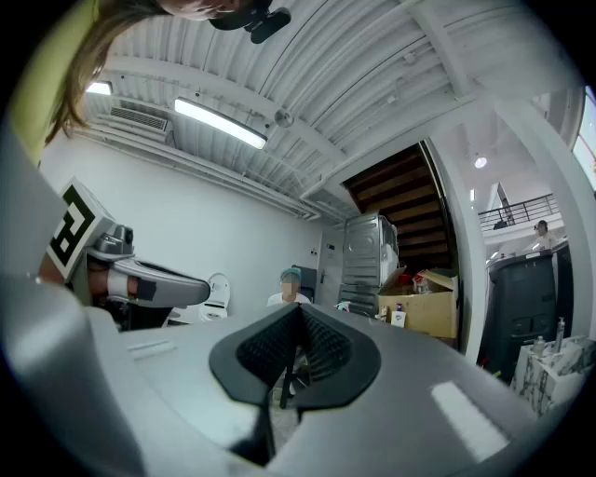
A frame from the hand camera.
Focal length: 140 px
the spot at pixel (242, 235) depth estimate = 246.9 cm.
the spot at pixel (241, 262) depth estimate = 235.6 cm.
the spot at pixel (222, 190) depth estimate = 239.0 cm.
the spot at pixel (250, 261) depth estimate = 245.9 cm.
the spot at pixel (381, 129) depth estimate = 130.5 cm.
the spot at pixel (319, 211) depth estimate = 309.2 cm.
